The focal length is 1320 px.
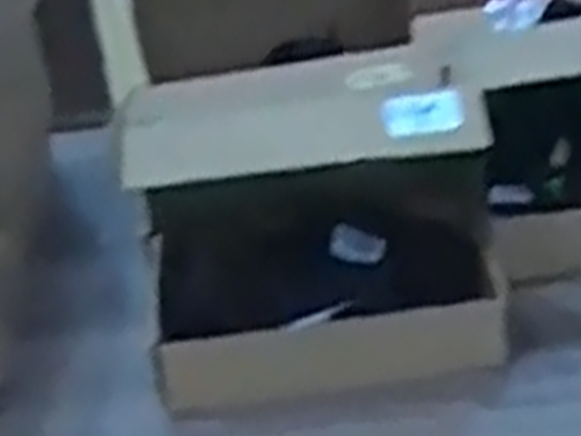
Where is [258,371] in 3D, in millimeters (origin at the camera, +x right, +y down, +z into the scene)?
(-26, 127, 1096)

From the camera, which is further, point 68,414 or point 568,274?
point 568,274

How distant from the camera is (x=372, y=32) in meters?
1.497

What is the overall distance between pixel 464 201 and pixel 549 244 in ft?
0.493

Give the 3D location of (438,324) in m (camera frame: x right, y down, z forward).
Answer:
(0.124, 0.089, 1.109)

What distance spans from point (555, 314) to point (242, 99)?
0.342 metres

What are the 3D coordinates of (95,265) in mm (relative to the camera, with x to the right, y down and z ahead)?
(-197, 48, 1343)

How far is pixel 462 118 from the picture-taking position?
3.532 feet

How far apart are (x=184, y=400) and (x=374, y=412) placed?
0.165 meters

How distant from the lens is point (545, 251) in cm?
125.5

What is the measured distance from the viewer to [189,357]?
1085mm

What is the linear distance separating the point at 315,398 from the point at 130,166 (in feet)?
0.804

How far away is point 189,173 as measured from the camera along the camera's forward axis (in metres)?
1.069

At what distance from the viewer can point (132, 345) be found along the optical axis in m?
1.183

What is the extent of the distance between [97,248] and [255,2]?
0.323 metres

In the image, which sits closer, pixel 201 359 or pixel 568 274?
pixel 201 359

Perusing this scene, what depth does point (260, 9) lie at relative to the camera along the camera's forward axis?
4.755 ft

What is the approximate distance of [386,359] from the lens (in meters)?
1.108

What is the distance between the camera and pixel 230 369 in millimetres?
1097

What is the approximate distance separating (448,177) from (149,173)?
0.257 metres

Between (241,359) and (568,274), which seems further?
(568,274)
